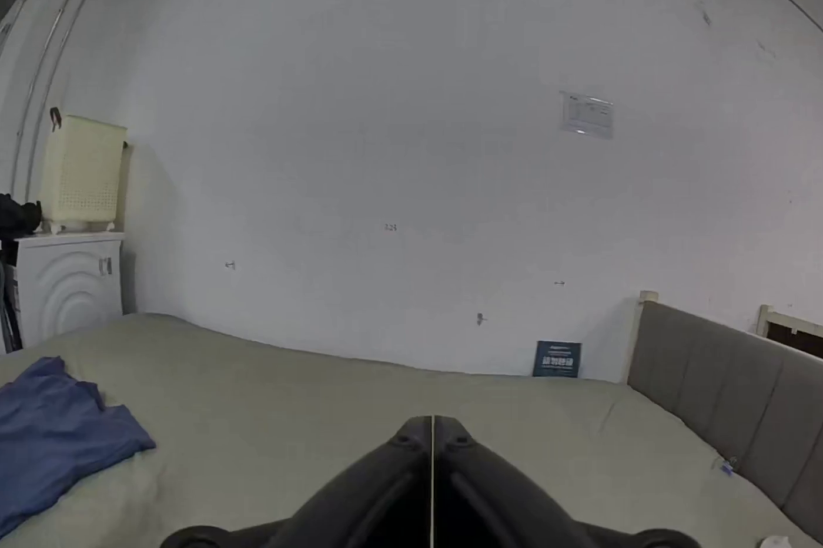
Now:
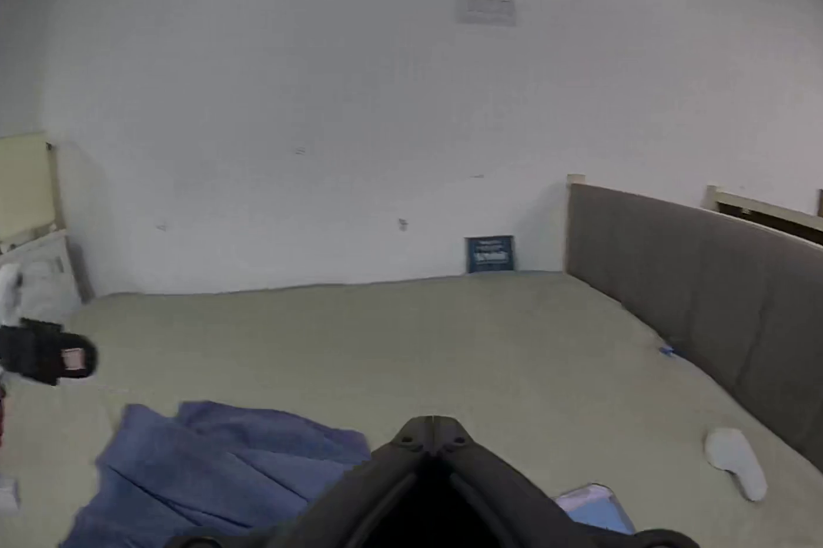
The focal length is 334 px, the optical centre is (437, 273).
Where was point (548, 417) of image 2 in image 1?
[631, 529]
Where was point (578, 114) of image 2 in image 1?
[656, 232]
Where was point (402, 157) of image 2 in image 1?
[491, 253]
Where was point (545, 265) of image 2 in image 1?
[607, 375]
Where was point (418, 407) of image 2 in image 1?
hidden
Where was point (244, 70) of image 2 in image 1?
[347, 131]
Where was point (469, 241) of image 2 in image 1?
[541, 344]
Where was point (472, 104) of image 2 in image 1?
[564, 212]
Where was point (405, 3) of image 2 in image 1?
[513, 99]
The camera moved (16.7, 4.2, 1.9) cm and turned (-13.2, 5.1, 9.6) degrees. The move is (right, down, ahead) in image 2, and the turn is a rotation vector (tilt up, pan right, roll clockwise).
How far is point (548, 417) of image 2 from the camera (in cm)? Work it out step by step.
In image 1: (631, 529)
Lens distortion: too large to triangulate
Estimated depth ≈ 47.4 cm
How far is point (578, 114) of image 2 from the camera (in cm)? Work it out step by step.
In image 1: (656, 232)
Lens distortion: too large to triangulate
Estimated depth ≈ 108.1 cm
